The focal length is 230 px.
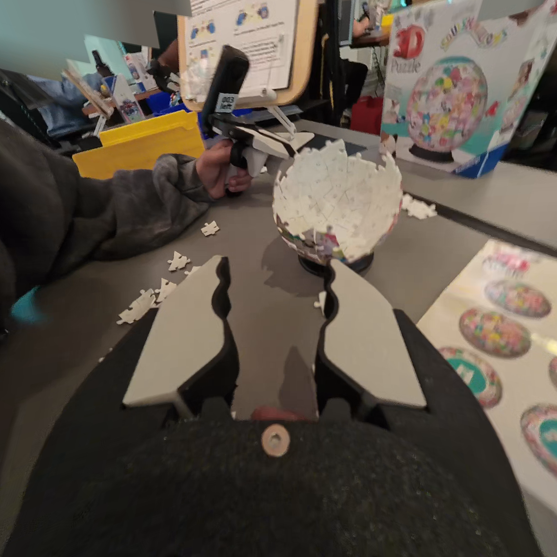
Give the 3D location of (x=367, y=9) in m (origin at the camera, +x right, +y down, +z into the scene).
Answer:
(0.845, -2.551, 2.213)

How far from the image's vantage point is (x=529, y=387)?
165mm

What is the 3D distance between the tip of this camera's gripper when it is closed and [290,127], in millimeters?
581

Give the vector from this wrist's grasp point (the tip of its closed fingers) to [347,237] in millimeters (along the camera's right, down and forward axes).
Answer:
(72, -32, 98)

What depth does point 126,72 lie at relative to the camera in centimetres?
182.0

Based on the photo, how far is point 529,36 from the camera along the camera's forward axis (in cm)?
24.7

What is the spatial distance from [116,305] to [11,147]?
0.237 m

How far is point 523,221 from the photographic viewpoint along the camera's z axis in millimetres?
276

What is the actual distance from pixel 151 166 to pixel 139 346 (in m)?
0.623

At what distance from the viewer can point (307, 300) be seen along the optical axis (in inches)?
9.96

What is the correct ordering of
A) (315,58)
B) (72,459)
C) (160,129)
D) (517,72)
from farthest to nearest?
(315,58), (160,129), (517,72), (72,459)

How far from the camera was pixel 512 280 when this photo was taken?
225 millimetres

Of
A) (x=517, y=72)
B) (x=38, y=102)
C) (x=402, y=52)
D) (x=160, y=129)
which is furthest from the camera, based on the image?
(x=38, y=102)

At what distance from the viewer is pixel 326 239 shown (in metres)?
0.201

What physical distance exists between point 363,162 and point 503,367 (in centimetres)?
22.0

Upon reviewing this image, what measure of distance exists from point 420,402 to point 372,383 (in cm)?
1.2

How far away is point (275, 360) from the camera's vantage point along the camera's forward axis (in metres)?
0.212

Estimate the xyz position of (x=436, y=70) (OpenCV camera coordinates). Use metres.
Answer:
(0.224, -0.295, 0.331)

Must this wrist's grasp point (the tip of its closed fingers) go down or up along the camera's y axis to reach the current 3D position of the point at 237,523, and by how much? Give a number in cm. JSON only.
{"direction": "down", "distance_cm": 5.1}

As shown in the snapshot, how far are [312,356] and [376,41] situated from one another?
3091 mm

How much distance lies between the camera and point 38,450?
0.192 meters

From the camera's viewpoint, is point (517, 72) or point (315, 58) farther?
point (315, 58)

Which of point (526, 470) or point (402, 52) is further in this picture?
point (402, 52)

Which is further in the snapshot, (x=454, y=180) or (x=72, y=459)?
(x=454, y=180)

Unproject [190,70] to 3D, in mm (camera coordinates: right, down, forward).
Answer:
(-192, -456, 512)

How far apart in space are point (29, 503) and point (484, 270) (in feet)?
1.076

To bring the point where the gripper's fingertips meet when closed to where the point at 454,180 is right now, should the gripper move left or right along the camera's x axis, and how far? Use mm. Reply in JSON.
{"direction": "right", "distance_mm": 274}
